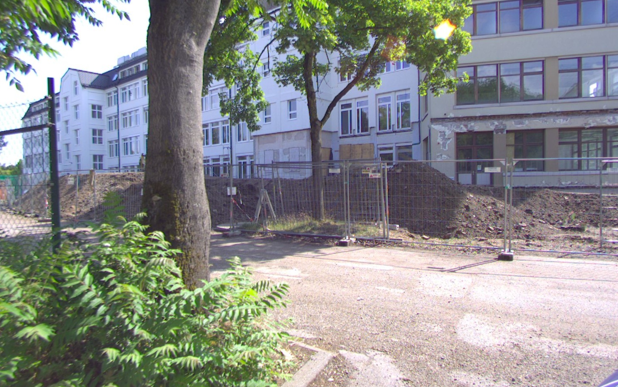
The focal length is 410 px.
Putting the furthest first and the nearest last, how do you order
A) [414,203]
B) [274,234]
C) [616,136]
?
[616,136] → [414,203] → [274,234]

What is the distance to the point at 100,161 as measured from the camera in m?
66.5

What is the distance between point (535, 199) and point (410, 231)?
6988 millimetres

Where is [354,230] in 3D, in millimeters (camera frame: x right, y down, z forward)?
(1164, 941, 10983)

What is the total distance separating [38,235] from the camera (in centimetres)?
274

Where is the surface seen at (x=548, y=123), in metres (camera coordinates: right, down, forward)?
(14.47, -4.08, 26.33)

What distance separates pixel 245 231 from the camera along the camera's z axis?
1191 centimetres

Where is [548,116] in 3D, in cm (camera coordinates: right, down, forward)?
(1454, -454, 2639)

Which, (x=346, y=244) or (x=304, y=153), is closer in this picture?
(x=346, y=244)

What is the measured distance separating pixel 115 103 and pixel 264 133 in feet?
119

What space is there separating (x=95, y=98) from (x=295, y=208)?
61702mm

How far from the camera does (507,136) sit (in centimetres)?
2680

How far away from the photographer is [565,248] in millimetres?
9939

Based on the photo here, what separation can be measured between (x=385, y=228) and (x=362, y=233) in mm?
1152

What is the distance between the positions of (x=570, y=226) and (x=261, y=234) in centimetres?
953

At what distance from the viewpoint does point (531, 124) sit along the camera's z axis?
26.5 metres

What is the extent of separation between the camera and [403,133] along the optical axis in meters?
34.4

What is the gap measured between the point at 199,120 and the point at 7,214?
33270mm

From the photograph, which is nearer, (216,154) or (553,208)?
(553,208)

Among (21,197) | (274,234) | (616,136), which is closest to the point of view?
(21,197)

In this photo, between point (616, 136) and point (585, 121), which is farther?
point (616, 136)

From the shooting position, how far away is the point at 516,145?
1268 inches

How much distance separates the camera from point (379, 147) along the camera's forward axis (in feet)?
142
